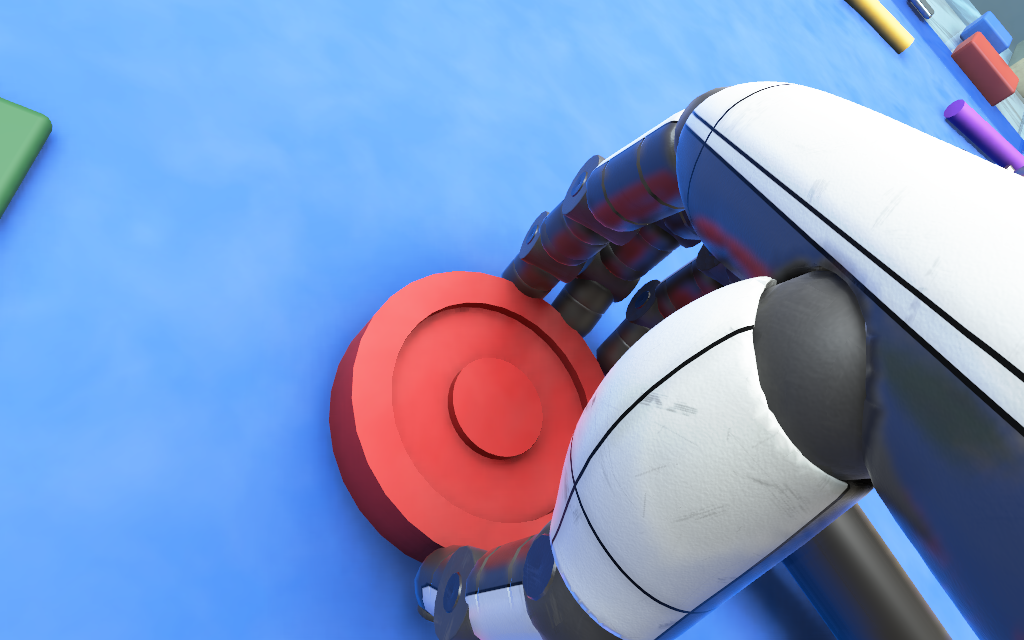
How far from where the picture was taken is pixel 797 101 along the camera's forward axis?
0.13 meters

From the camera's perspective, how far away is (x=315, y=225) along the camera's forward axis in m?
0.26

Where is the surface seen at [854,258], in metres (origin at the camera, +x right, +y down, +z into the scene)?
(0.048, -0.009, 0.097)

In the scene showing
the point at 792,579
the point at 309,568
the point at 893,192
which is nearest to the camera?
the point at 893,192

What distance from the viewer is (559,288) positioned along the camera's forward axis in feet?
1.03

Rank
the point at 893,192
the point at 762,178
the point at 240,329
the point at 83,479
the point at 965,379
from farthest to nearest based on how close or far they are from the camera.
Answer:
the point at 240,329 > the point at 83,479 > the point at 762,178 > the point at 893,192 > the point at 965,379

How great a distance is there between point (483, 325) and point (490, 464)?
0.05 meters

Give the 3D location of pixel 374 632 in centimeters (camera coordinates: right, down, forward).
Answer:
(-4.1, 9.4, 20.9)

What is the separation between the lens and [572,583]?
126mm

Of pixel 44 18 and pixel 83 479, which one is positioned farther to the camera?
pixel 44 18

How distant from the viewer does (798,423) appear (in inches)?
3.81

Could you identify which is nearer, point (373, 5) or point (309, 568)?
point (309, 568)

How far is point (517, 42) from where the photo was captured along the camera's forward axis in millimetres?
378

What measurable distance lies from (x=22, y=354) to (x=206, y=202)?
76 mm

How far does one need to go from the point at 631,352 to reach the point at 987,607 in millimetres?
59

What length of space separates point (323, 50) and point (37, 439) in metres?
0.19

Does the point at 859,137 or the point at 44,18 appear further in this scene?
the point at 44,18

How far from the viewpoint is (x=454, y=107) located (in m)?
0.33

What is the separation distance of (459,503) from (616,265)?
0.344ft

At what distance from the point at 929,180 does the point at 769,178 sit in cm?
2.8

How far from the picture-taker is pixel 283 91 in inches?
10.97

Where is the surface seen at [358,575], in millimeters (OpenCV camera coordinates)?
(-47, 78, 213)

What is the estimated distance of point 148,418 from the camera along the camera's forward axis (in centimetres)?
20.1
